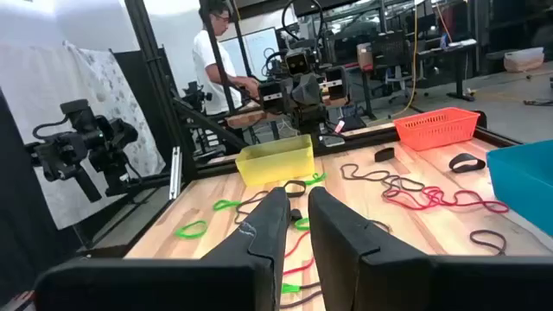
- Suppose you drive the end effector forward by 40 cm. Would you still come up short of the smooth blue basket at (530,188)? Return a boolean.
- False
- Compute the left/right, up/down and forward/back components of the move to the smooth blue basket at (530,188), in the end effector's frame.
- 28.7 cm right, 9.7 cm down and 19.4 cm forward
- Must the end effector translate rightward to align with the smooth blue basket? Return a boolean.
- True
